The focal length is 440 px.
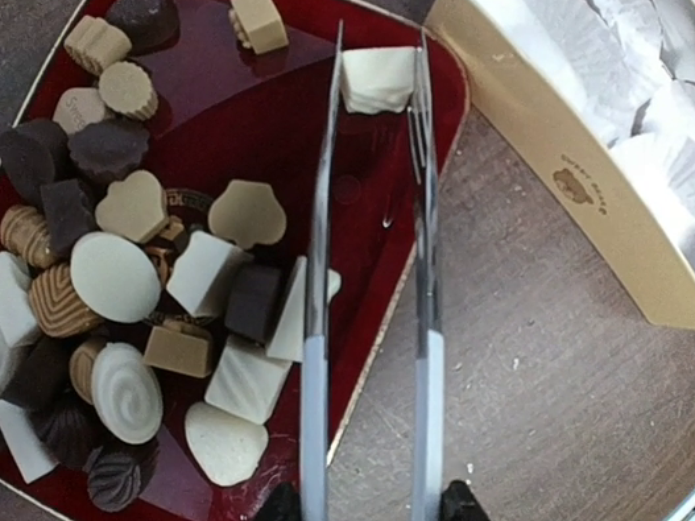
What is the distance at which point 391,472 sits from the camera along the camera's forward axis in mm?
172

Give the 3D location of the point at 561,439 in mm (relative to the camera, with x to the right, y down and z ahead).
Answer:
(100, 84, 181)

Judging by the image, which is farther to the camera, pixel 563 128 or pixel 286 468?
pixel 286 468

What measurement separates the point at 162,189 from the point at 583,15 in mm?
187

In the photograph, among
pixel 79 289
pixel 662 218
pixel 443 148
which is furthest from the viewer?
pixel 662 218

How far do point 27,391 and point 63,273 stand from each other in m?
0.05

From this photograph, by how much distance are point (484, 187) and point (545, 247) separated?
1.51 inches

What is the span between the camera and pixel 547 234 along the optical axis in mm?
182

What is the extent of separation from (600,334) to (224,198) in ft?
0.57

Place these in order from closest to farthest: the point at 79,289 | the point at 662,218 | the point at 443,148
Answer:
the point at 79,289 < the point at 443,148 < the point at 662,218

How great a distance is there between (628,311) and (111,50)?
0.26 meters

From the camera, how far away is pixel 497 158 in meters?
0.18

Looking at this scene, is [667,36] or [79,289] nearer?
[79,289]

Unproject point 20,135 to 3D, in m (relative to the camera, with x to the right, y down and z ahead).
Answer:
(-0.120, -0.046, 0.129)

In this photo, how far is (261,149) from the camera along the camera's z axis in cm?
16.9

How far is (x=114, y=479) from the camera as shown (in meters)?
0.14

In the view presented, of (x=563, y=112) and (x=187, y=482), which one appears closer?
(x=563, y=112)

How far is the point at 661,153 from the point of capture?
17.2 cm

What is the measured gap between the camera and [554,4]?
6.40 inches

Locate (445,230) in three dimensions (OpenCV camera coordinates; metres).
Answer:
(0.040, -0.012, 0.177)

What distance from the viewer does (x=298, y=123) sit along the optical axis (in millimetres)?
171

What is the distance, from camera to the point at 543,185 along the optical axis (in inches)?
7.19

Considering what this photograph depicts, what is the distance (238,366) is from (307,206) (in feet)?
0.21
